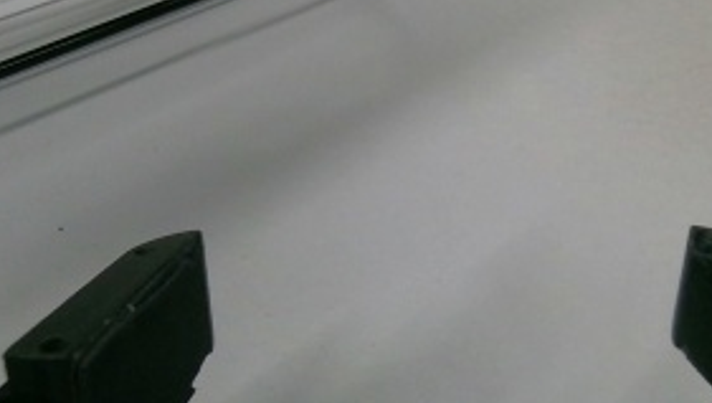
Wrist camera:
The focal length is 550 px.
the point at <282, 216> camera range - 15.2 cm.
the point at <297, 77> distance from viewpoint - 18.7 cm.
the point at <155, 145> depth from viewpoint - 16.8 cm.
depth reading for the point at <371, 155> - 16.6 cm.
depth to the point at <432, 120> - 17.5 cm.
